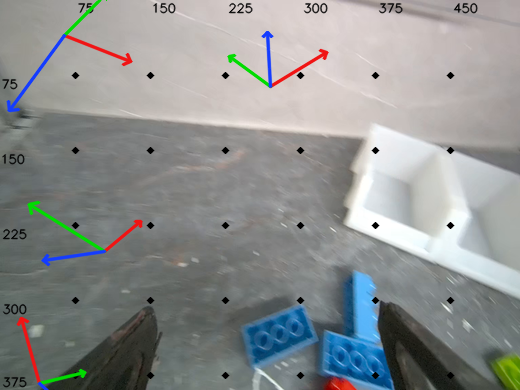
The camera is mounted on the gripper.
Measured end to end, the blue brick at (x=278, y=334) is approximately 6.7cm.
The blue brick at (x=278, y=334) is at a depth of 21.8cm.
